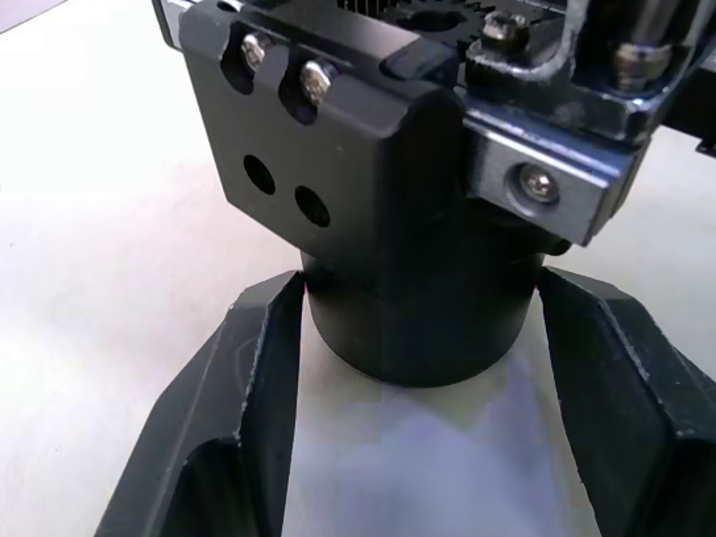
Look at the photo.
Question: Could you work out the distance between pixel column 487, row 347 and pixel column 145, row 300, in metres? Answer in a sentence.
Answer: Taking depth into account, pixel column 487, row 347 and pixel column 145, row 300 are 0.080 m apart.

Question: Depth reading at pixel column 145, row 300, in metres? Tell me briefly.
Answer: The camera depth at pixel column 145, row 300 is 0.124 m.

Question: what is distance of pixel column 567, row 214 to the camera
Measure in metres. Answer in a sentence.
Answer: In this image, the depth of pixel column 567, row 214 is roughly 0.055 m.

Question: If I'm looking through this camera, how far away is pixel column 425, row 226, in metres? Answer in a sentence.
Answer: From the lens, pixel column 425, row 226 is about 0.061 m away.

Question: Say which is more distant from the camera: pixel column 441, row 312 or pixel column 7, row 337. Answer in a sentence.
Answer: Seen from the camera, of pixel column 441, row 312 and pixel column 7, row 337 the further one is pixel column 7, row 337.

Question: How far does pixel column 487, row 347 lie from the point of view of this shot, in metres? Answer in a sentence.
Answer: Measured from the camera, pixel column 487, row 347 is 0.089 m away.

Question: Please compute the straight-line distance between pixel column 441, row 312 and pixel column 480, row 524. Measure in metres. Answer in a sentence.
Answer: The straight-line distance between pixel column 441, row 312 and pixel column 480, row 524 is 0.038 m.

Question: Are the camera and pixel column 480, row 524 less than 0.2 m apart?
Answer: Yep

